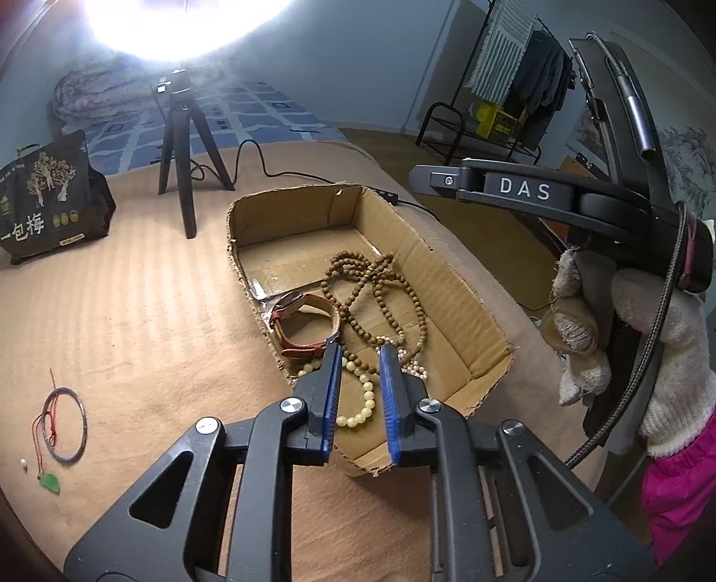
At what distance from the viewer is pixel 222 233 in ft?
0.99

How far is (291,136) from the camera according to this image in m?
0.57

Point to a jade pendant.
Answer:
(50, 484)

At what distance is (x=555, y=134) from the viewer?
6.954 feet

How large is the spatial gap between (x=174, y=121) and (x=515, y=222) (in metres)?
1.58

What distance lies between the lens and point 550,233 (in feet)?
4.17

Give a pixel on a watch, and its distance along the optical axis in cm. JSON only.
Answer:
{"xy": [304, 327], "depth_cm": 24.1}

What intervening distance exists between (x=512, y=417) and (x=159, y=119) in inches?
40.91

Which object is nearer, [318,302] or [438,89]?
[318,302]

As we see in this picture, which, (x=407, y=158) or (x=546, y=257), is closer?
(x=546, y=257)

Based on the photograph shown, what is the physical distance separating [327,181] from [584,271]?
39.6 centimetres

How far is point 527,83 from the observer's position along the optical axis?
4.449 ft

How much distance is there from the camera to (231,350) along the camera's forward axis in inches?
8.28

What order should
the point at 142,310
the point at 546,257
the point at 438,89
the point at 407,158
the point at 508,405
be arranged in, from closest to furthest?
the point at 142,310 < the point at 508,405 < the point at 546,257 < the point at 407,158 < the point at 438,89

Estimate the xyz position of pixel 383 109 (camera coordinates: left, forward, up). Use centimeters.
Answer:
(-17.5, 169.7, 124.3)

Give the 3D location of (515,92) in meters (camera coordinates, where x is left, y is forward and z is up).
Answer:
(-1.209, 1.497, 1.473)

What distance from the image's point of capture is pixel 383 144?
1.62 m

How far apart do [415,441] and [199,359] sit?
0.653ft

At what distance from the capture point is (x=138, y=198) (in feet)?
0.99
